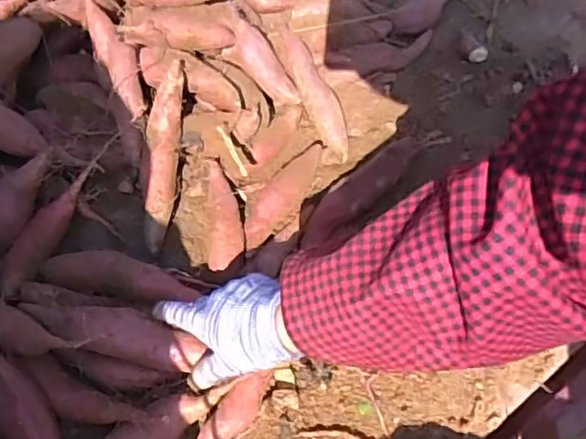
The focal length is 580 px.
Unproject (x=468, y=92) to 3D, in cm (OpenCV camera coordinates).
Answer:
(22.4, -16.4, 78.4)

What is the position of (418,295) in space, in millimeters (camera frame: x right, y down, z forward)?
(77, 48, 373)

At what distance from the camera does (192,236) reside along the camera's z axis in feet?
2.132

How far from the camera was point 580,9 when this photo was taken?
2.873 feet

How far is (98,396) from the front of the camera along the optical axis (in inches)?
20.17

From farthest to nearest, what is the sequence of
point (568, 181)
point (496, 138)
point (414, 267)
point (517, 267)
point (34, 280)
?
point (496, 138) > point (34, 280) > point (414, 267) > point (517, 267) > point (568, 181)

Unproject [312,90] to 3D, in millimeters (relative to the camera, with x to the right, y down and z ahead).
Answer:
(21, -153, 694)

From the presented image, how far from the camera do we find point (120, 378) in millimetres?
531

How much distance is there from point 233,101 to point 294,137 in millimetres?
87

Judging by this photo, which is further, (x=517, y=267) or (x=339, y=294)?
(x=339, y=294)

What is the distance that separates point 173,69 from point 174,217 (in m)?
0.166

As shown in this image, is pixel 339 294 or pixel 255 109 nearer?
pixel 339 294

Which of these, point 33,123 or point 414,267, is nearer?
point 414,267

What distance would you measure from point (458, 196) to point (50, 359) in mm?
397

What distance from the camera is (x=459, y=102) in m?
0.771

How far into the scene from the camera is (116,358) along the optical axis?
53.0 centimetres

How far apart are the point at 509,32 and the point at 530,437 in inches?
21.09

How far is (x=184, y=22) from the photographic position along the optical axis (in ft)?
2.270

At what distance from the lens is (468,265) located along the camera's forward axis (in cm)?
33.5

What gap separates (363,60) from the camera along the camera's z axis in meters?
0.754

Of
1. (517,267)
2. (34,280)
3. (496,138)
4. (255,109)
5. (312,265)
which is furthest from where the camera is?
(496,138)

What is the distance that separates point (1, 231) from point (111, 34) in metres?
0.263

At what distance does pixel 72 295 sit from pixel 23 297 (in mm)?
49
